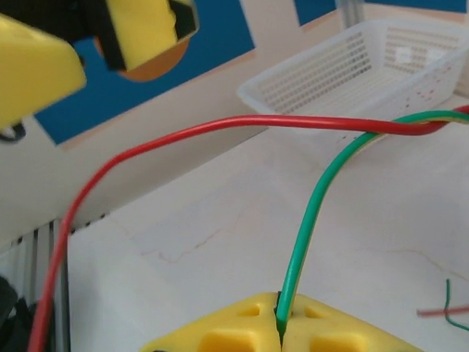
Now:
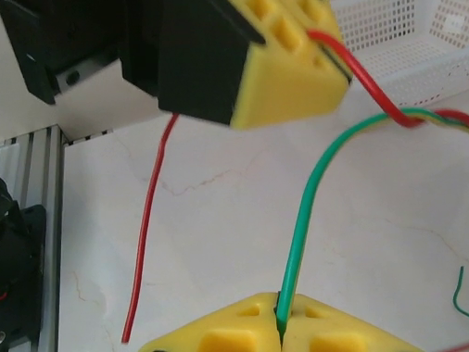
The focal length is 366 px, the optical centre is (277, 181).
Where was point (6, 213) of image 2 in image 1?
[13, 312]
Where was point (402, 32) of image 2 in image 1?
[360, 71]
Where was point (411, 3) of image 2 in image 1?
[361, 44]
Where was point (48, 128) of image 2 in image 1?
[51, 222]
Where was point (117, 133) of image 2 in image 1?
[113, 215]
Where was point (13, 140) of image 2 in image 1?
[19, 240]
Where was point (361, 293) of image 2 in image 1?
hidden
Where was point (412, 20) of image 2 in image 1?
[367, 59]
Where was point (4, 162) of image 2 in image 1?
[12, 263]
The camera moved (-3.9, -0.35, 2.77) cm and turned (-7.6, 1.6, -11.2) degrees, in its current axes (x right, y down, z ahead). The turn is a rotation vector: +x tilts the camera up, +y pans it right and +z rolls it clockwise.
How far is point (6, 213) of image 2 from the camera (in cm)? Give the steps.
In image 1: (13, 312)
Lens distortion: small
Without the rotation = (13, 312) rotated by (7.6, -1.6, 11.2) degrees = (-11, 208)
Parallax in x = -11 − 6 = -17 px
Pixels from centre = -11 − 277 = -288 px
Depth = (focal length × move right − pixels from centre × move ahead) ÷ parallax = (366 × (-3.9) − (-288) × 2.77) ÷ (-17) = (-1427.4 − (-797.76)) ÷ (-17) = -629.64 ÷ (-17) = 37.0 cm
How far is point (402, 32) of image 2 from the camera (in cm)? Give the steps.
In image 1: (360, 71)
Lens distortion: small
Without the rotation = (360, 71) rotated by (7.6, -1.6, 11.2) degrees = (378, 35)
Parallax in x = 378 − 402 = -24 px
Pixels from centre = 378 − 277 = 101 px
Depth = (focal length × move right − pixels from centre × move ahead) ÷ parallax = (366 × (-3.9) − 101 × 2.77) ÷ (-24) = (-1427.4 − 279.77) ÷ (-24) = -1707.17 ÷ (-24) = 71.1 cm
